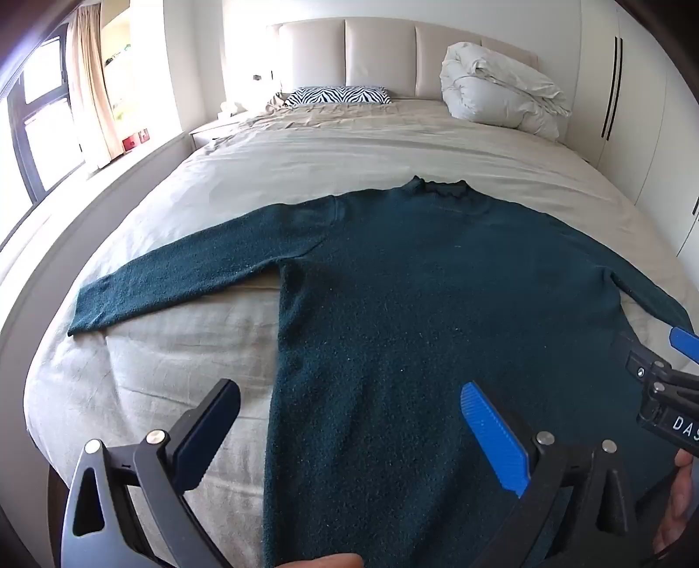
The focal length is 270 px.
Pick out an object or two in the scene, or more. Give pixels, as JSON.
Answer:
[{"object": "cream padded headboard", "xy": [375, 52]}]

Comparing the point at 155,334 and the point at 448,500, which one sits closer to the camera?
the point at 448,500

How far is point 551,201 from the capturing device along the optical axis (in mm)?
422

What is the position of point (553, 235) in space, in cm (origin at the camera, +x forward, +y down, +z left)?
(32.8, -10.6, -32.5)

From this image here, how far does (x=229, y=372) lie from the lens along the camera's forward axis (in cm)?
20.2

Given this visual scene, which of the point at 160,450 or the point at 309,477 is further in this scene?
the point at 309,477

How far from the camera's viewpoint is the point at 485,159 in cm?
55.0

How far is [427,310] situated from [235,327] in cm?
17.8

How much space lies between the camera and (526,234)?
12.67 inches

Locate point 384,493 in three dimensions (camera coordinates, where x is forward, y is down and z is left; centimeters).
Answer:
(14.2, 12.6, -2.3)

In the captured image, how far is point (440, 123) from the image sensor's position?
84.3 cm

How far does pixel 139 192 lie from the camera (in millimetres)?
1036

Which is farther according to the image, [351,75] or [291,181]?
[351,75]

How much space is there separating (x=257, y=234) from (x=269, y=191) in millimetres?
137

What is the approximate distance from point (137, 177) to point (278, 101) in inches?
36.85

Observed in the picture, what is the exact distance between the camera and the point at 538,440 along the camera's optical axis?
2.28 inches

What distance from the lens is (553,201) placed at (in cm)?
42.4

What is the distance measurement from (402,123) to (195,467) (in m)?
1.037
